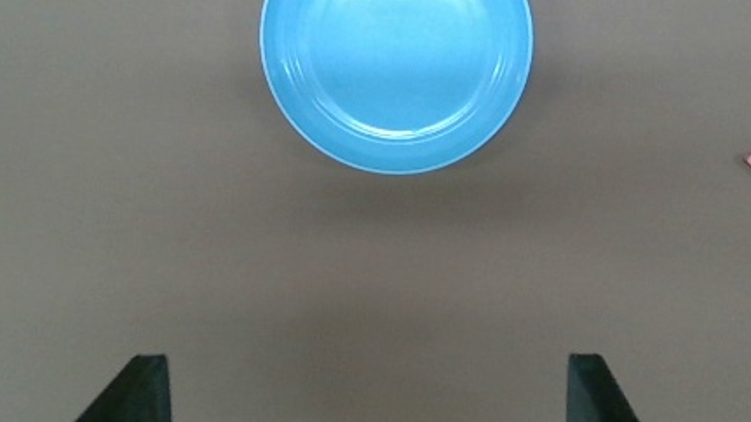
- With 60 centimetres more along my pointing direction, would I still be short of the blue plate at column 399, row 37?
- No
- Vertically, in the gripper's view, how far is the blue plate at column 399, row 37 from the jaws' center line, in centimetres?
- About 8.9 centimetres up.
